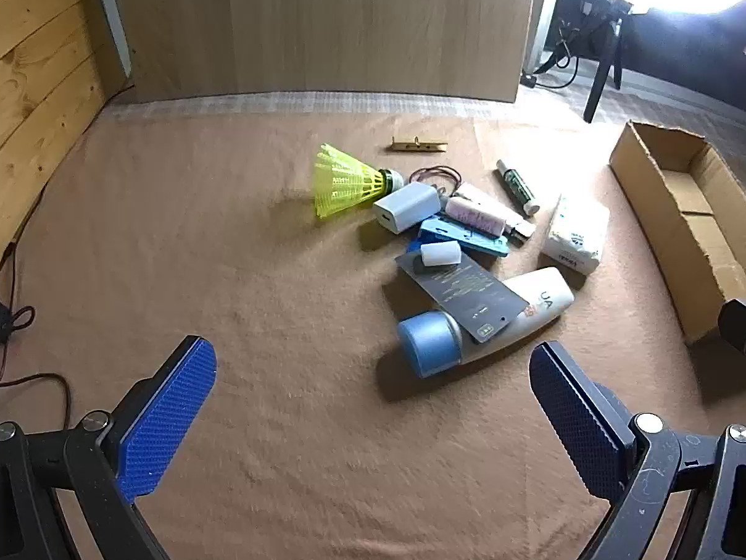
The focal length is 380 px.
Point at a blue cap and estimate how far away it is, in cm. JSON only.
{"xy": [427, 337], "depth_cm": 24.1}
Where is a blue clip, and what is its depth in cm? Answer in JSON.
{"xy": [434, 228], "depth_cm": 31.2}
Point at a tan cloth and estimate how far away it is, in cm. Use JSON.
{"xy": [328, 476], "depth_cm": 20.3}
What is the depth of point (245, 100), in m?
0.460
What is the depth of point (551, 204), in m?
0.359
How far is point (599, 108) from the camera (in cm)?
50.1
